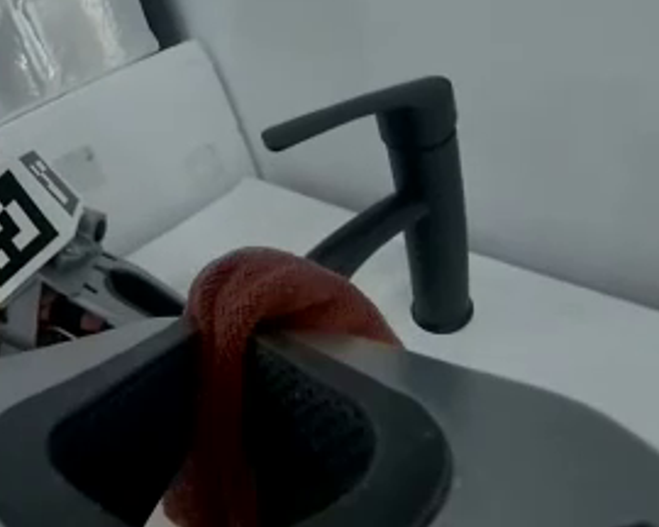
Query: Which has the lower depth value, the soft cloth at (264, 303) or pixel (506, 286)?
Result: soft cloth at (264, 303)
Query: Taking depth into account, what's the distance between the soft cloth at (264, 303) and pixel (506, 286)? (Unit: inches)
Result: 9.7
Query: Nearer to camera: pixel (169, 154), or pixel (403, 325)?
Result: pixel (403, 325)
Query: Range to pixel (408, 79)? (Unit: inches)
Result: 11.5
